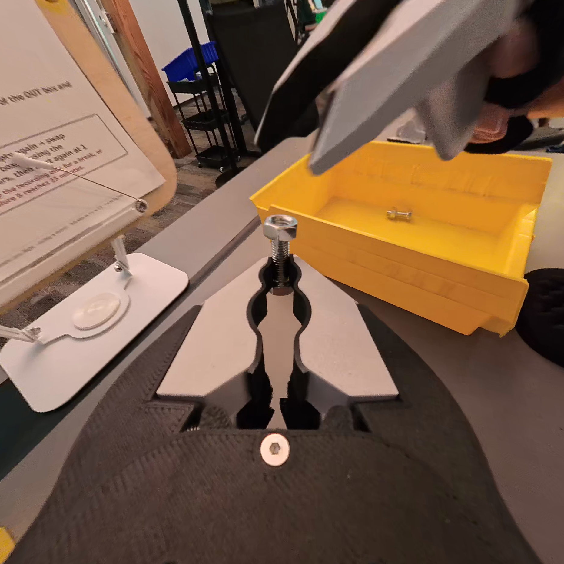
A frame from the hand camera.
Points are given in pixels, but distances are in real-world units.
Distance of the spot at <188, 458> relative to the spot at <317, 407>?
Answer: 3.8 cm.
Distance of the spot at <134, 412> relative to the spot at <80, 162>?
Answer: 27.0 cm.
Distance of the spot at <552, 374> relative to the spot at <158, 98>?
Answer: 316.1 cm.
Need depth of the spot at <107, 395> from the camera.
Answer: 6.5 cm.
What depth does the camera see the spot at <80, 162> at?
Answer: 23.0 cm.
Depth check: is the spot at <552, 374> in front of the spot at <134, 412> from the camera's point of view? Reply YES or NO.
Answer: NO.
